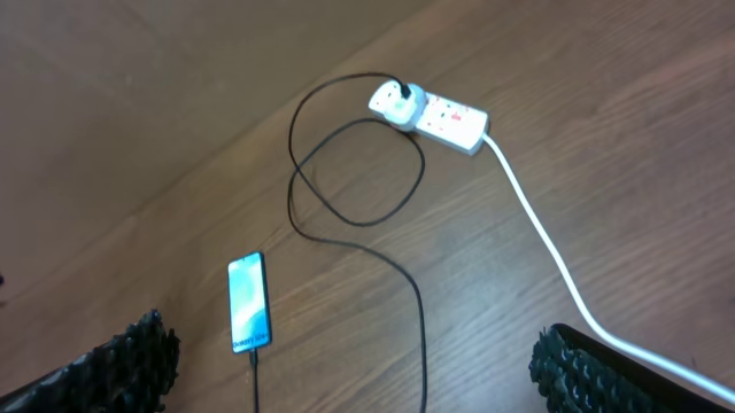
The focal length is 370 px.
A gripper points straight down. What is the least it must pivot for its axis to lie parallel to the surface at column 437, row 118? 89°
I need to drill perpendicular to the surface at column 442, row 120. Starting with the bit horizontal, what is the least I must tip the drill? 89°
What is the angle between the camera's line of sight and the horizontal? 59°
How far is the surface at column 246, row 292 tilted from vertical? 89°
